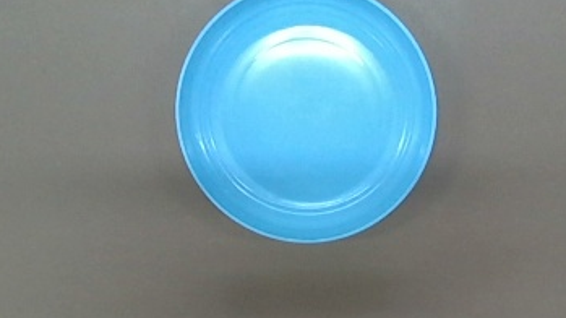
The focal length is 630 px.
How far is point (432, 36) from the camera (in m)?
0.486
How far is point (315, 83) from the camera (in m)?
0.489
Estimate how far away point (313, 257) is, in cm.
53.1
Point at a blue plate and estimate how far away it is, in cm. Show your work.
Position in the image: (307, 109)
Endpoints: (175, 111), (437, 111)
Apparent span = 437 - 175 = 262 px
Actual span: about 19.8 cm
Depth = focal length * actual span / apparent span = 630 * 19.8 / 262 = 47.6 cm
